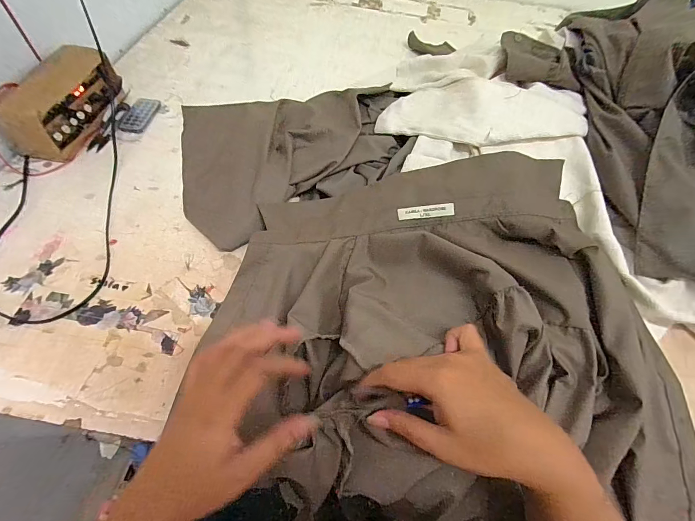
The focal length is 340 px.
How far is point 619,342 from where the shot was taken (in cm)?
31.5

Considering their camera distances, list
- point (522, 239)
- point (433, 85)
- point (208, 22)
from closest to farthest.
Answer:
1. point (522, 239)
2. point (433, 85)
3. point (208, 22)

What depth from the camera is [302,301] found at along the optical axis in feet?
1.205

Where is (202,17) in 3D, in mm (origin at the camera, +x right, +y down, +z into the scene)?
(-334, -558, 773)

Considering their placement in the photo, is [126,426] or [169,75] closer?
[126,426]

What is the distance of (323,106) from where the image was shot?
538 millimetres

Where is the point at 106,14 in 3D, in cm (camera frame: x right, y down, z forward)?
(-43.9, -44.8, 61.2)

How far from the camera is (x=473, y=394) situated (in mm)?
228

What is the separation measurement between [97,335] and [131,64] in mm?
555

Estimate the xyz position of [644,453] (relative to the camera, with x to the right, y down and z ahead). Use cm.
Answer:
(27.9, 18.1, 31.5)

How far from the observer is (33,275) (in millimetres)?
401

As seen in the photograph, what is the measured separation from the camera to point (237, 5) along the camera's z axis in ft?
2.685

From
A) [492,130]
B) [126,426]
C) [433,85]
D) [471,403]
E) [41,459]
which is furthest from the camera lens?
[41,459]

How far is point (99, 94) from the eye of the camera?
544mm

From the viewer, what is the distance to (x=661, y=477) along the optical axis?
12.42 inches

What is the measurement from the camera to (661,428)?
32.1cm

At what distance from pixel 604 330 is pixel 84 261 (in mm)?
584

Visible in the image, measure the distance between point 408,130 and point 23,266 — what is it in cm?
51.8

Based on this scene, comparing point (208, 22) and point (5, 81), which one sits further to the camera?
point (208, 22)

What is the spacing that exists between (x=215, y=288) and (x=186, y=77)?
474 millimetres

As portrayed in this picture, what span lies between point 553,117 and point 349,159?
0.900 feet

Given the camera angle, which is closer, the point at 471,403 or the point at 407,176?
the point at 471,403

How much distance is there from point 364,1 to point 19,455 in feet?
4.019
